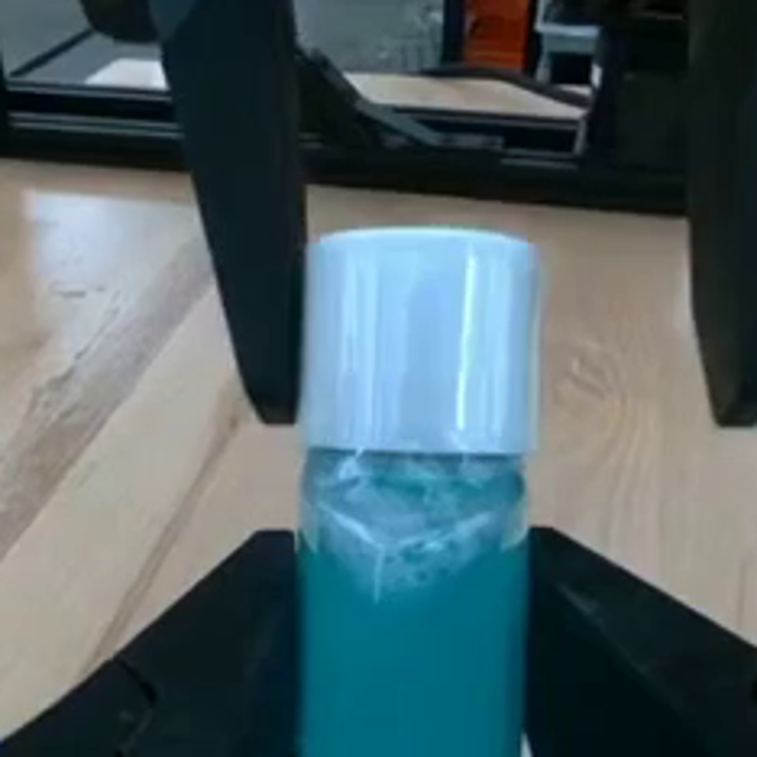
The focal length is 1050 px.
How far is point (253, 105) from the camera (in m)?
0.104
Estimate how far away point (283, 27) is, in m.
0.107
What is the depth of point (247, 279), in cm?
10.2
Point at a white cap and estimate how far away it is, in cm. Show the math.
Location: (415, 334)
Edge pixels: (307, 336), (539, 344)
Apparent size = √((539 - 307)² + (344 - 336)²) = 232 px
Physical size ≈ 2.1 cm
Depth = focal length · physical size / apparent size = 1050 · 2.1 / 232 = 9.5 cm
